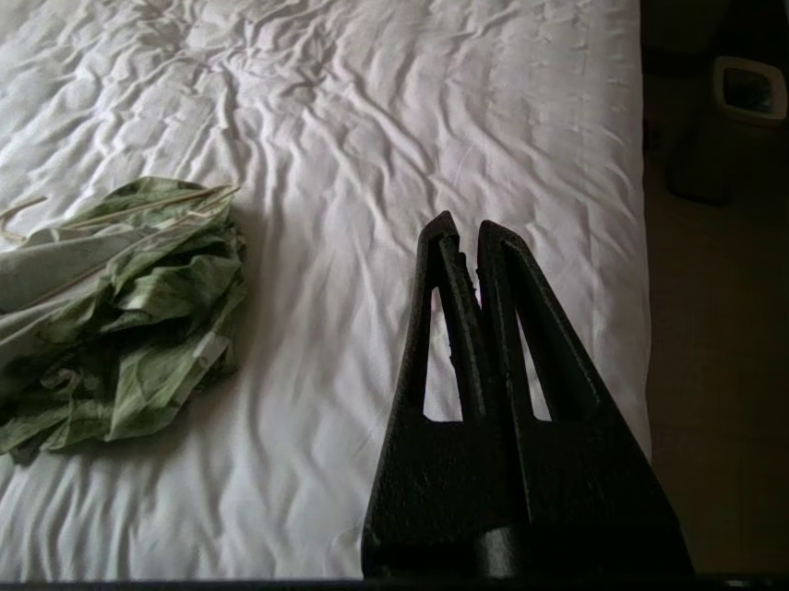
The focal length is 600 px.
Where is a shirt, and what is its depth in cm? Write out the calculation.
Location: (96, 325)
Opposite edges: (12, 248), (106, 442)
Size in pixels = sqrt((106 - 12)^2 + (442 - 248)^2) = 216 px
True size: about 20.2 cm
Depth = focal length * true size / size in pixels = 600 * 20.2 / 216 = 56.1 cm
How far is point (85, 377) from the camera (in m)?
0.54
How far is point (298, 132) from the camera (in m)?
0.81
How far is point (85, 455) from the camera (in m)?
0.54
